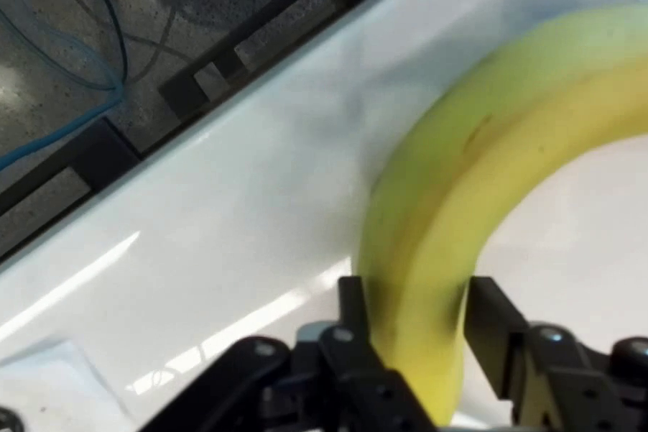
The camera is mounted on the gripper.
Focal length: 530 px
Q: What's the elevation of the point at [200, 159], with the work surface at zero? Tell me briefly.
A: Relative to the work surface, the height of the point at [200, 159] is 0 mm.
